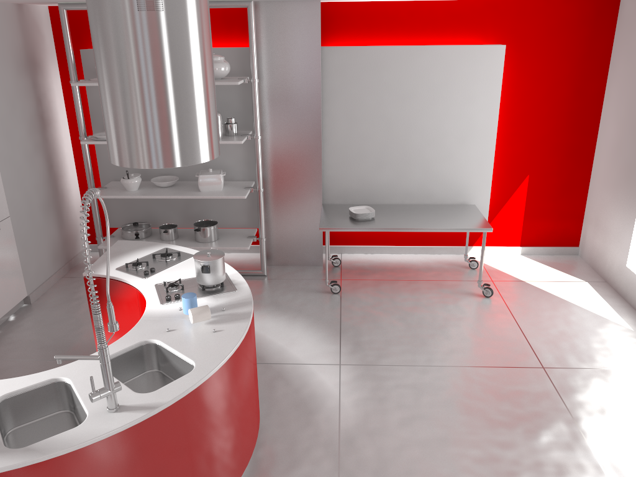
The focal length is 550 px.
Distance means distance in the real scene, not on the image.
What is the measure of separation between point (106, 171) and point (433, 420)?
4063 millimetres

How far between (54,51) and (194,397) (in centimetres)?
453

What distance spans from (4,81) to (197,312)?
3241mm

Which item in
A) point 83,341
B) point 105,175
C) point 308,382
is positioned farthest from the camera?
point 105,175

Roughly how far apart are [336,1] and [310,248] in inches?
96.0

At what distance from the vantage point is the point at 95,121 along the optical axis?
5.48 m

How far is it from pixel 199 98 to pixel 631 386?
3463 mm

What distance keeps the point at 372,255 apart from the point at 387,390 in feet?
8.01

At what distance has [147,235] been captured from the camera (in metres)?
5.55

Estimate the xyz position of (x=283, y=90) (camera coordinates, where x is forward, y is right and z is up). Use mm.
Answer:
(5226, -327, 1406)

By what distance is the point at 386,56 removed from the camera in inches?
203

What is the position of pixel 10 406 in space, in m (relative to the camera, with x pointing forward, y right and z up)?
(2.43, -1.36, -0.74)

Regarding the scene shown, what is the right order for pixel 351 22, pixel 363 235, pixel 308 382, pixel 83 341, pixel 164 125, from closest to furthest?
pixel 164 125 < pixel 308 382 < pixel 83 341 < pixel 351 22 < pixel 363 235

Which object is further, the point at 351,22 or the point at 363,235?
the point at 363,235

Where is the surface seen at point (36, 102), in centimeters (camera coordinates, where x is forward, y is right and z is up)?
(521, -266, 129)

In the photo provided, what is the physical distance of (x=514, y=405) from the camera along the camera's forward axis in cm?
366

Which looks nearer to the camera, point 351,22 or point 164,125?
point 164,125

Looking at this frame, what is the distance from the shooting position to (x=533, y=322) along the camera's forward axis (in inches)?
185

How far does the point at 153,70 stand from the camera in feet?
9.32

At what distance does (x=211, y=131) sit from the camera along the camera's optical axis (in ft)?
10.4

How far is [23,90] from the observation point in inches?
197

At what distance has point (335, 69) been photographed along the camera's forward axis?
5206mm

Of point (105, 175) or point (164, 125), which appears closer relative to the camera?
point (164, 125)
